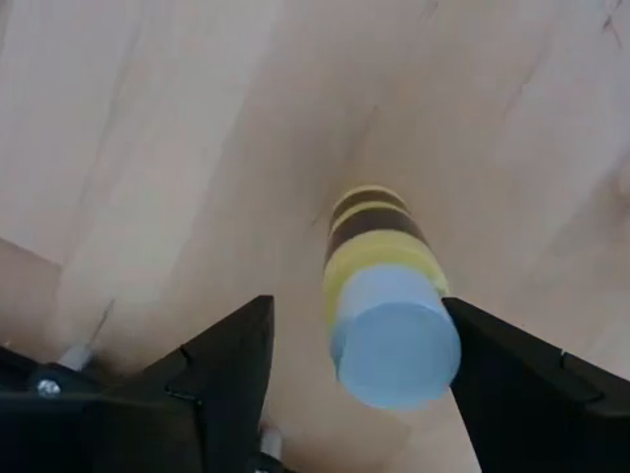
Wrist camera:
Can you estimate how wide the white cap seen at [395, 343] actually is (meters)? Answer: 0.026 meters
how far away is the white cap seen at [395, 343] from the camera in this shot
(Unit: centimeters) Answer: 8.8 centimeters
